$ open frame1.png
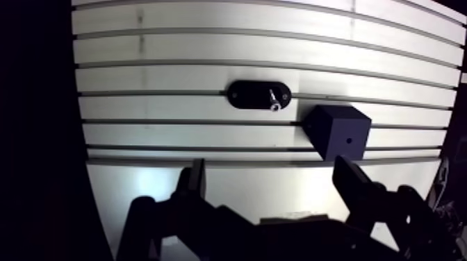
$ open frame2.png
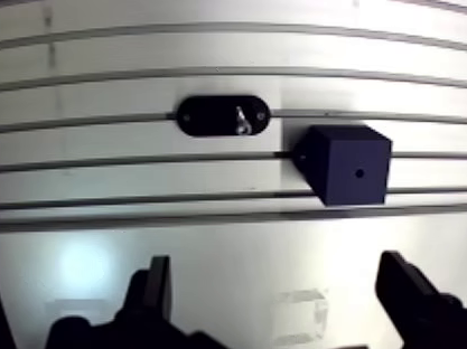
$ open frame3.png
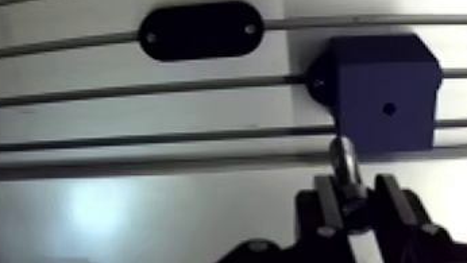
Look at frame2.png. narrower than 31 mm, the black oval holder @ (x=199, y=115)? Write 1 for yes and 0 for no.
0
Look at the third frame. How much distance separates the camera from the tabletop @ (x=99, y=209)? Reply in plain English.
Close to 501 mm.
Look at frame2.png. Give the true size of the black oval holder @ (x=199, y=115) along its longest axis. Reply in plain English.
I'd say 109 mm.
